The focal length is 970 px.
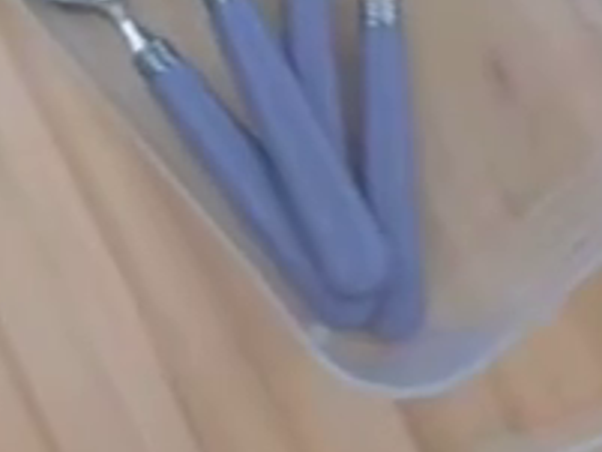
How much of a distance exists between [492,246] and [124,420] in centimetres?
11.7

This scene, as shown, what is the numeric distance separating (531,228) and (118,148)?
0.12 m

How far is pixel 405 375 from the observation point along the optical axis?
0.28 m

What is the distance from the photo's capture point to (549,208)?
285mm

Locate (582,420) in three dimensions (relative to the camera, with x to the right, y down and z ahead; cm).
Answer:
(8.1, 5.7, 27.7)

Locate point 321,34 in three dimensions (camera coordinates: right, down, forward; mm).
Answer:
(6, -53, 279)

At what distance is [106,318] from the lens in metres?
0.28

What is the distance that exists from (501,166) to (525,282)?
0.04 meters

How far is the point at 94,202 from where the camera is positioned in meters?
0.28

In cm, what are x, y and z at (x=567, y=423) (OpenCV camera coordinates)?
(7.7, 5.7, 27.6)

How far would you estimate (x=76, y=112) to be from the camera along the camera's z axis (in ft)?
0.93

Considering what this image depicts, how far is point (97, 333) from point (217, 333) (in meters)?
0.03

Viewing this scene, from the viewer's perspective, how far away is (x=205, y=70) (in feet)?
0.94

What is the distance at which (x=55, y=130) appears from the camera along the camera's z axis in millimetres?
282

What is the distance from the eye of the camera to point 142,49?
27.7cm

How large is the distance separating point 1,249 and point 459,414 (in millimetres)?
140

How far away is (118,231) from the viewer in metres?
0.28
